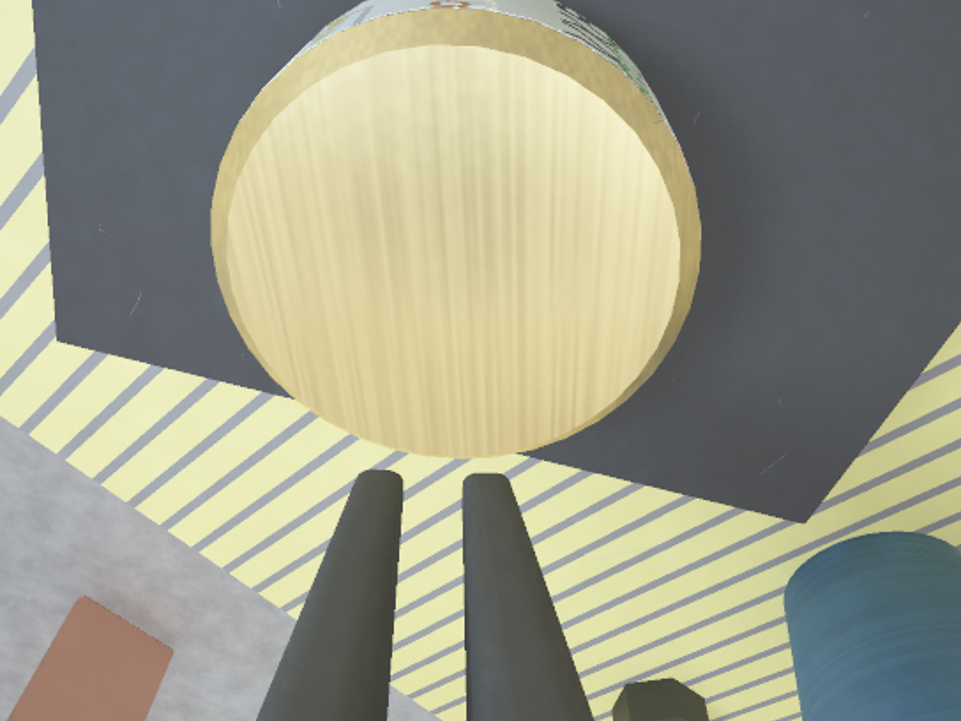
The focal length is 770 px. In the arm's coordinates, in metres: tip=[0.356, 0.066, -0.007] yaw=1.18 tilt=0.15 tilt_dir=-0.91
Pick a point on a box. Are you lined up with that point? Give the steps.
Box: pixel (767, 119)
Spot straight below the gripper: (451, 352)
Offset right in the picture ≈ 0.055 m
Offset up in the picture ≈ 0.035 m
Picture right, in the arm's axes = (cos(yaw), sin(yaw)) = (cos(1.18), sin(1.18)) = (0.381, 0.925)
Picture up, in the arm's axes = (-sin(yaw), cos(yaw)) = (-0.925, 0.381)
Move = offset right × picture right + offset up × picture up = 0.055 × (0.381, 0.925) + 0.035 × (-0.925, 0.381) = (-0.011, 0.064) m
New position = tip + move = (0.356, 0.066) + (-0.011, 0.064) = (0.345, 0.130) m
Length of the move = √((-0.011)² + 0.064²) = 0.065 m
Lined up (within 0.02 m)? 0.065 ≥ 0.02, so no
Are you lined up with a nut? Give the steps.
Nut: pixel (661, 711)
Spot straight below the gripper: (451, 352)
Offset right in the picture ≈ 0.082 m
Offset up in the picture ≈ -0.189 m
Picture right, in the arm's axes = (cos(yaw), sin(yaw)) = (cos(1.18), sin(1.18)) = (0.381, 0.925)
Picture up, in the arm's axes = (-sin(yaw), cos(yaw)) = (-0.925, 0.381)
Move = offset right × picture right + offset up × picture up = 0.082 × (0.381, 0.925) + (-0.189) × (-0.925, 0.381) = (0.206, 0.004) m
New position = tip + move = (0.356, 0.066) + (0.206, 0.004) = (0.562, 0.070) m
Length of the move = √(0.206² + 0.004²) = 0.206 m
Lined up (within 0.02 m)? 0.206 ≥ 0.02, so no
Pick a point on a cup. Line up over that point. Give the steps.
Cup: pixel (898, 681)
Spot straight below the gripper: (451, 352)
Offset right in the picture ≈ 0.120 m
Offset up in the picture ≈ -0.101 m
Picture right, in the arm's axes = (cos(yaw), sin(yaw)) = (cos(1.18), sin(1.18)) = (0.381, 0.925)
Picture up, in the arm's axes = (-sin(yaw), cos(yaw)) = (-0.925, 0.381)
Move = offset right × picture right + offset up × picture up = 0.120 × (0.381, 0.925) + (-0.101) × (-0.925, 0.381) = (0.139, 0.073) m
New position = tip + move = (0.356, 0.066) + (0.139, 0.073) = (0.495, 0.139) m
Length of the move = √(0.139² + 0.073²) = 0.157 m
Already lined up (within 0.02 m)? 0.157 ≥ 0.02, so no
